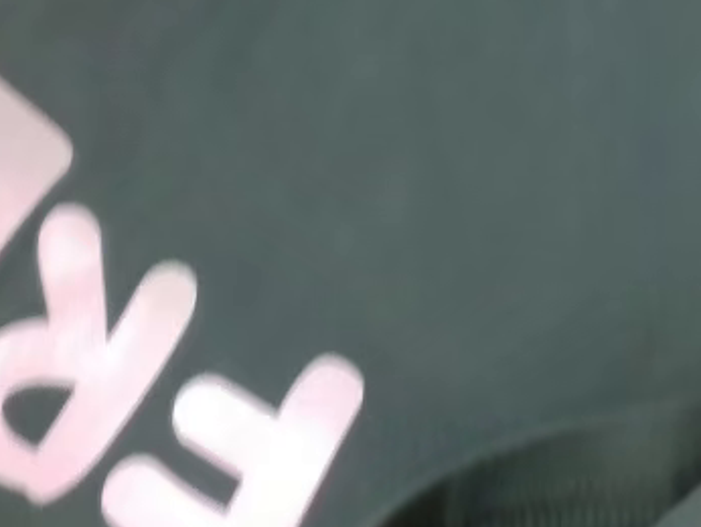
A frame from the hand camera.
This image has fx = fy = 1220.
- The spot at (310, 457) is how far from the camera?
A) 23.5 cm B) 6.9 cm C) 12.8 cm
- A) 23.5 cm
- Work out how far the spot at (663, 517) is from the camera's viewpoint.
A) 23.2 cm B) 11.1 cm
- A) 23.2 cm
- What's the camera's distance to the spot at (248, 321)?
A) 50.0 cm B) 24.4 cm
- B) 24.4 cm
- What's the camera's distance to the spot at (699, 270)?
A) 24.9 cm B) 52.1 cm
- A) 24.9 cm
- please estimate depth for the spot at (112, 153)
A) 12.6 cm B) 25.5 cm
- B) 25.5 cm
